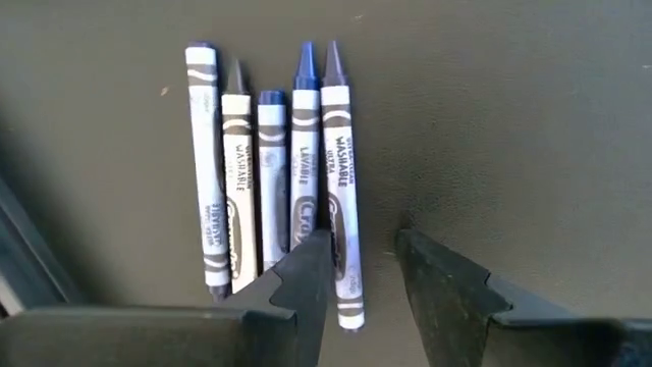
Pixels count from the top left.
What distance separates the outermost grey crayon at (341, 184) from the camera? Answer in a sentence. Relative to the camera, the outermost grey crayon at (341, 184) sits at a depth of 10.0 cm.
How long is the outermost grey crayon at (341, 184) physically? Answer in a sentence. The real-world length of the outermost grey crayon at (341, 184) comes to approximately 9.2 cm.
